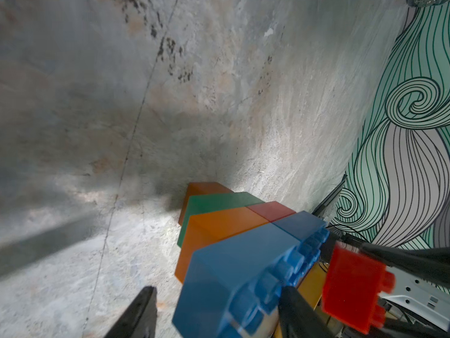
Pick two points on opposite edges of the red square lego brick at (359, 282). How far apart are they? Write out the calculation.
True span ≈ 3.2 cm
Edge pixels: (347, 324), (367, 257)
Apparent span = √((367 − 347)² + (324 − 257)²) = 70 px
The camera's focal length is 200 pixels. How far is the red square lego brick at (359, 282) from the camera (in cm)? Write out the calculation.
Distance from the camera = focal length × true span ÷ apparent span = 200 × 3.2 ÷ 70 = 9.1 cm
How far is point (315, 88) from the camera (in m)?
0.244
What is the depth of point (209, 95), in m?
0.129
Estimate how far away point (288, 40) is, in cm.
16.9
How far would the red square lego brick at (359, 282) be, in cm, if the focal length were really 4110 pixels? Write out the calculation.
Distance from the camera = focal length × true span ÷ apparent span = 4110 × 3.2 ÷ 70 = 187.9 cm
